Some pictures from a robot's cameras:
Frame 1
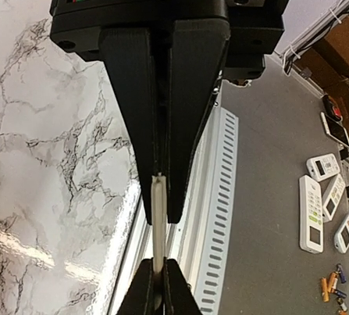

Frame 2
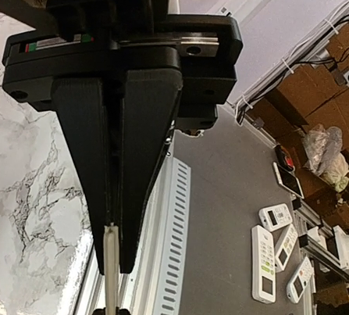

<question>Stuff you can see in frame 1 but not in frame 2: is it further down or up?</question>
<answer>down</answer>
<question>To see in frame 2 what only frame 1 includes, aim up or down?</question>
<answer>down</answer>
